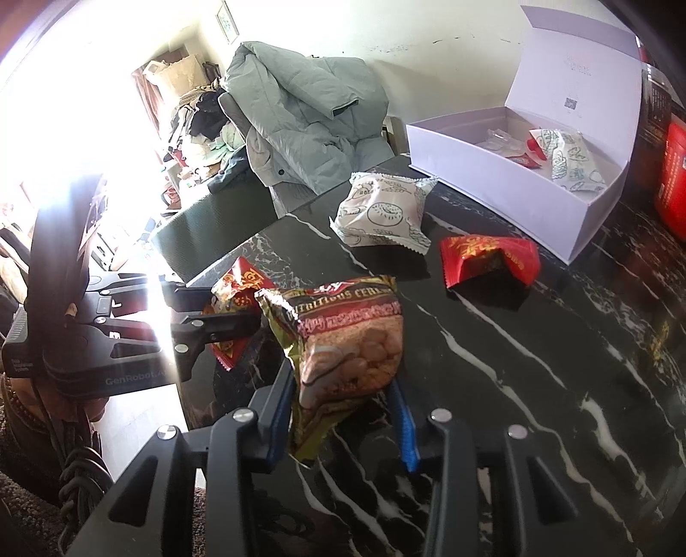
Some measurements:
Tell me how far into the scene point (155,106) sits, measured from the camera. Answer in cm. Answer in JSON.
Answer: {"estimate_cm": 190.3}
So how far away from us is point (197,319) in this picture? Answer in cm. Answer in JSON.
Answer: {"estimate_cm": 14.2}
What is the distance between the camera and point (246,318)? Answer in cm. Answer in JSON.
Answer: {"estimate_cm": 16.7}
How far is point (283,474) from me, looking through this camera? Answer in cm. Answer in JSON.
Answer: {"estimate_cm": 12.6}
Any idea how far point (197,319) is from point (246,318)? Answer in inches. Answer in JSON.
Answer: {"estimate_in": 1.4}
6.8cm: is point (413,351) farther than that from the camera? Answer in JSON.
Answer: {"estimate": true}
